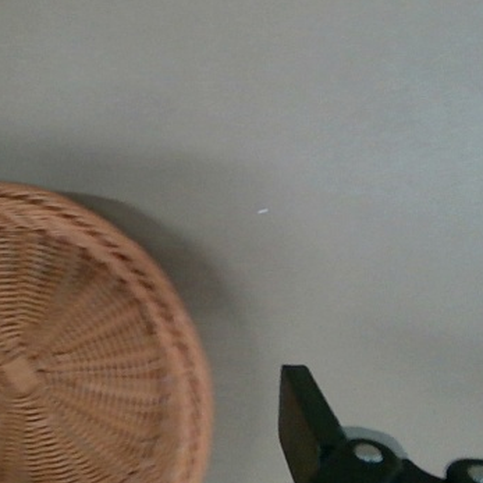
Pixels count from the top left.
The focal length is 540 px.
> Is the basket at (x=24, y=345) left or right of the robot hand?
left
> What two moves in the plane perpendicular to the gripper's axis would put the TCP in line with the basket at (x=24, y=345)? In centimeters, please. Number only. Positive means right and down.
[-9.2, 9.5]
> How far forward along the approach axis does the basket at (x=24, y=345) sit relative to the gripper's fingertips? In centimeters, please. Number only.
22.6
